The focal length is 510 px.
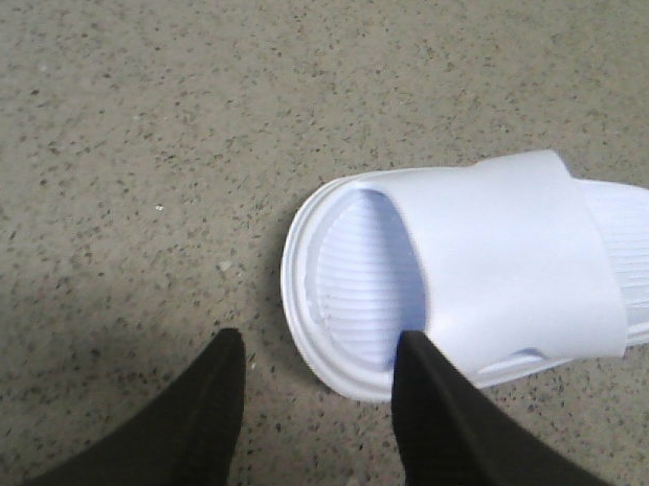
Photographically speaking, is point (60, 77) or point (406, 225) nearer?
point (406, 225)

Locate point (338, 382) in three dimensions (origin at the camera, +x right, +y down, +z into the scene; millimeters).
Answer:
(5, 49, 184)

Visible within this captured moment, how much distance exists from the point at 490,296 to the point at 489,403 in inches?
4.39

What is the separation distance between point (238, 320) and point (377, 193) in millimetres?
77

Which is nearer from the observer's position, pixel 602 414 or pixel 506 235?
pixel 506 235

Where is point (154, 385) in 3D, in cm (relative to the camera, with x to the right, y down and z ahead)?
(-6.1, 5.0, 18.7)

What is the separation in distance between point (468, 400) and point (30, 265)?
0.544 feet

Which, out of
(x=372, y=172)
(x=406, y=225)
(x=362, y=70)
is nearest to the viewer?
(x=406, y=225)

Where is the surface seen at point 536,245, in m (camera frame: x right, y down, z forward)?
(0.081, 0.001, 0.199)

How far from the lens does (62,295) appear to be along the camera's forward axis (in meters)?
0.19

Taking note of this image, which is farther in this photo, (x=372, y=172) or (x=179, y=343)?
(x=372, y=172)

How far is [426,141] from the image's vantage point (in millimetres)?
278

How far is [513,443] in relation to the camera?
0.07 meters

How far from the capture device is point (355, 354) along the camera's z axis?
0.615 ft

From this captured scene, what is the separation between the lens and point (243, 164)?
234 millimetres

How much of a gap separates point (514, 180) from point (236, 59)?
5.77 inches

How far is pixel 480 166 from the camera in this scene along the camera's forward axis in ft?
0.72

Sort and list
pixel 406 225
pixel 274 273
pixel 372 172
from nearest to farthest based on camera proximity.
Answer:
pixel 406 225
pixel 274 273
pixel 372 172

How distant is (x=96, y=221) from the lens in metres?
0.20

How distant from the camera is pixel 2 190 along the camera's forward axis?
0.20m

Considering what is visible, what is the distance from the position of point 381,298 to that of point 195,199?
0.09 meters

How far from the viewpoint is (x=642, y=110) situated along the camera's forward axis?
1.172 ft

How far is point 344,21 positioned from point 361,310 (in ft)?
0.59
